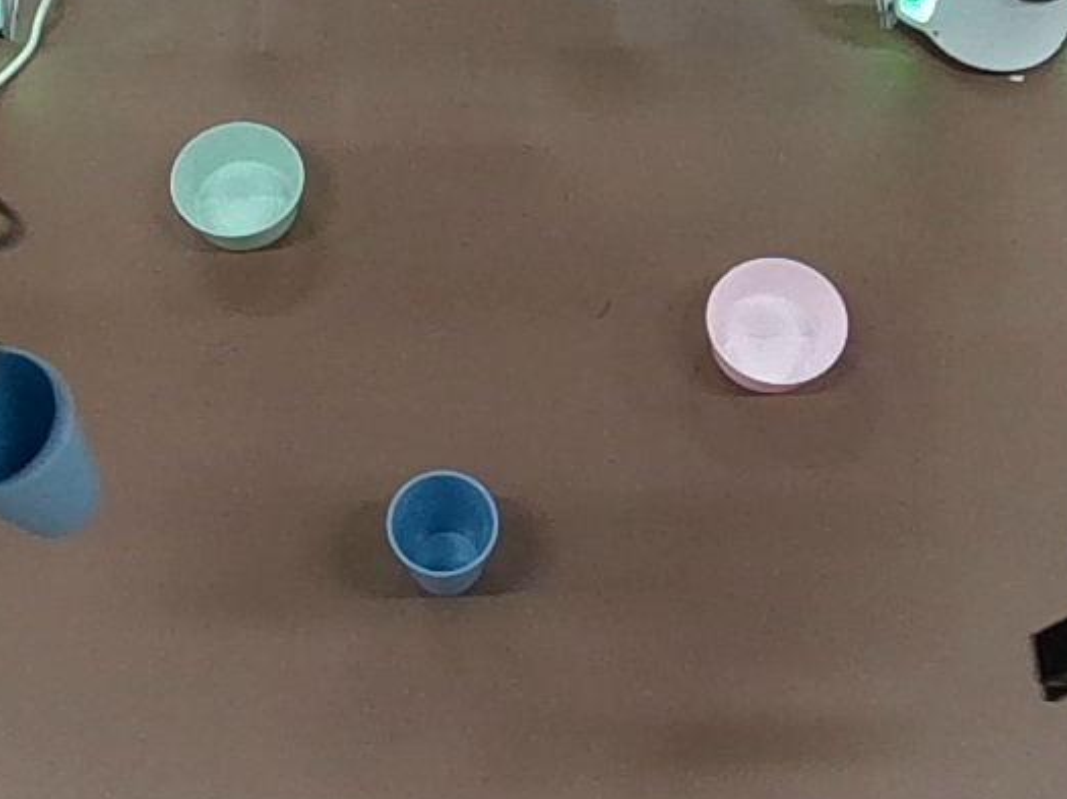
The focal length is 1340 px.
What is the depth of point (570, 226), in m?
1.233
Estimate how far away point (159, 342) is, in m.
1.199
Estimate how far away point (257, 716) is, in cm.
107.9
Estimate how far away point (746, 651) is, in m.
1.085
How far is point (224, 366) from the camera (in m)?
1.185
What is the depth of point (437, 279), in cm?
121.5
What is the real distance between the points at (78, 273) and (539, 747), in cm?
59.7
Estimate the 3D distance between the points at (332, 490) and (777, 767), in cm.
42.7
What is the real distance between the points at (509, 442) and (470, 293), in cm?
14.8
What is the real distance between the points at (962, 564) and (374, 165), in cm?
62.7
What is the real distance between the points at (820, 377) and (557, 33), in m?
0.425
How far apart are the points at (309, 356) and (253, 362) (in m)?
0.051
